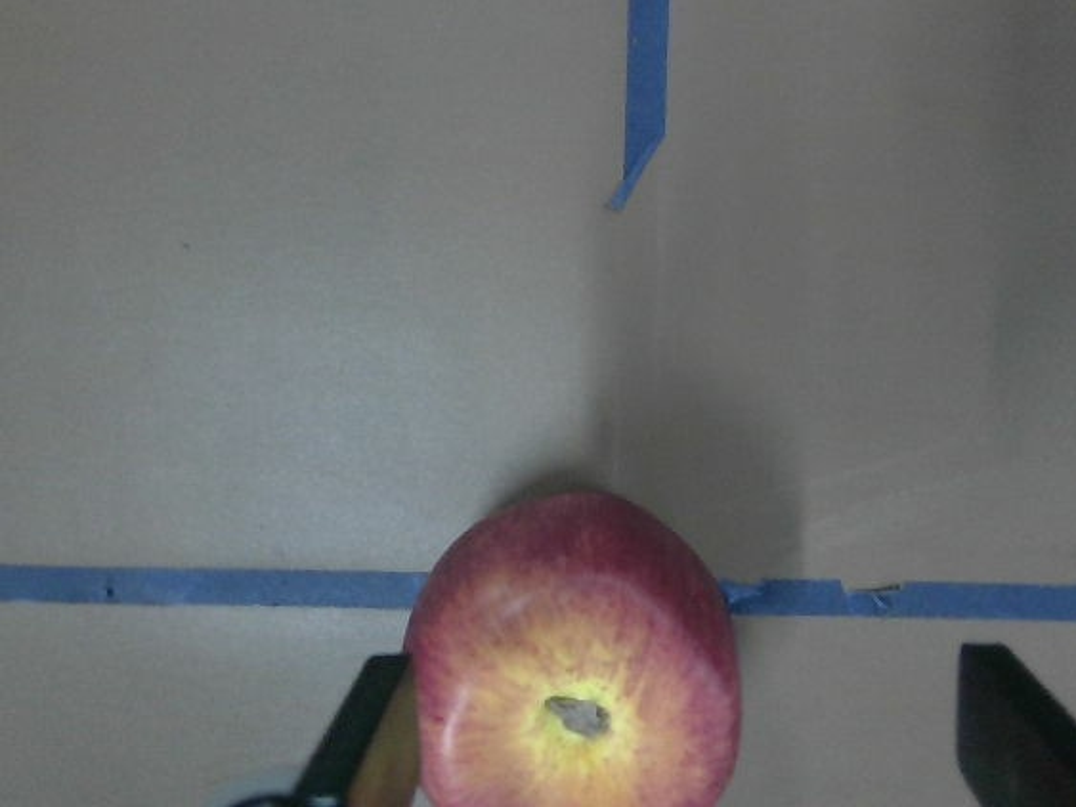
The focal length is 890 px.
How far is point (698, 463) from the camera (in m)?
0.23
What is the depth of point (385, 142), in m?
0.22
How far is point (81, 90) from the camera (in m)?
0.22
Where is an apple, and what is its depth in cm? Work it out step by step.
Position in the image: (570, 635)
Opposite edges: (406, 649), (734, 649)
Size in the image = 734 − 406 = 328 px
True size ≈ 6.5 cm
Distance = focal length × true size / size in the image = 890 × 6.5 / 328 = 17.6 cm
